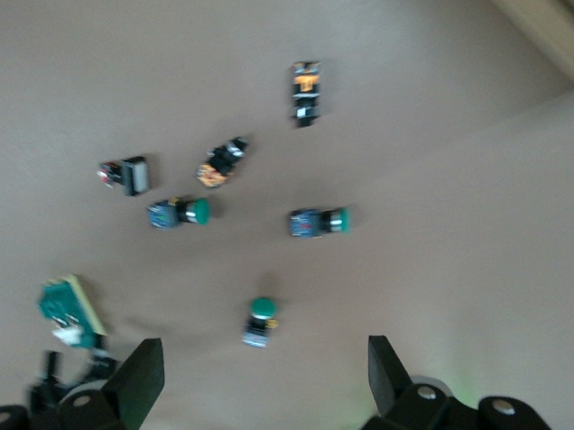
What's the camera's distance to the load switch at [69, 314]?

It's roughly 54.0 cm from the lens.

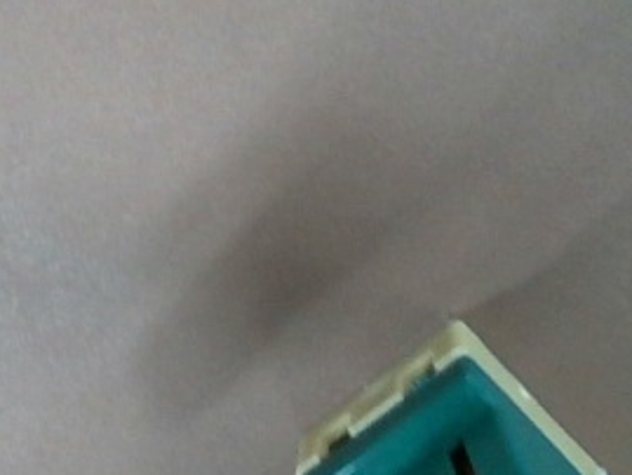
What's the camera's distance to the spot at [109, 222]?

It's roughly 18.6 cm from the lens.

